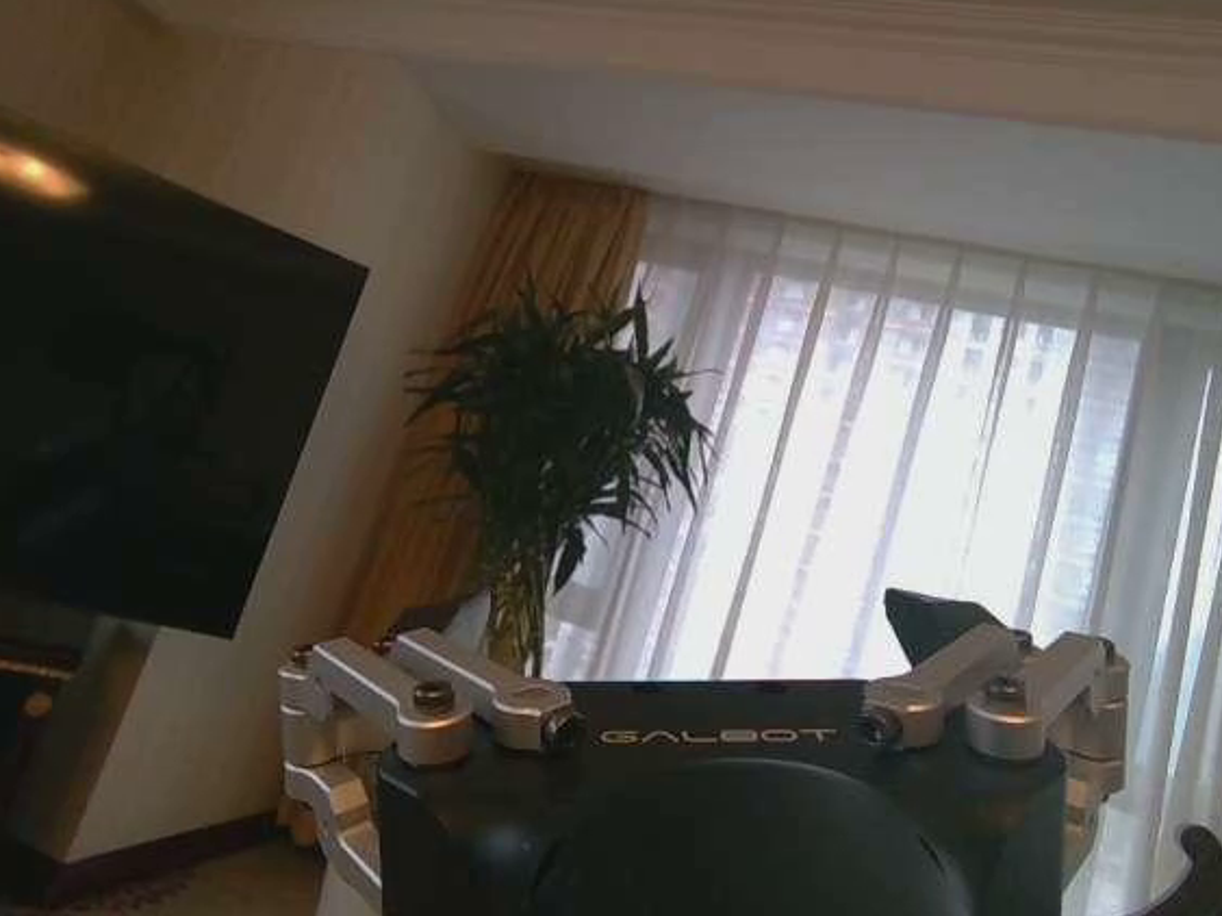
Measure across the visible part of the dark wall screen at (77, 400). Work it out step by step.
Real size: about 88.9 cm
Edges: (5, 593), (160, 178)
Apparent size = sqrt((160 - 5)^2 + (593 - 178)^2) = 443 px
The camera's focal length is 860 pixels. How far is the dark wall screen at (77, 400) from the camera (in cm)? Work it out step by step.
Depth = focal length * real size / apparent size = 860 * 88.9 / 443 = 172.6 cm
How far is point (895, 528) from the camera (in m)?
2.466
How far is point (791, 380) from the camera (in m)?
2.668
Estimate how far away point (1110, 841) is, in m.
2.065
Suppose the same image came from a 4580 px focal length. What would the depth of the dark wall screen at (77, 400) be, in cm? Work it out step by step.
Depth = focal length * real size / apparent size = 4580 * 88.9 / 443 = 919.1 cm
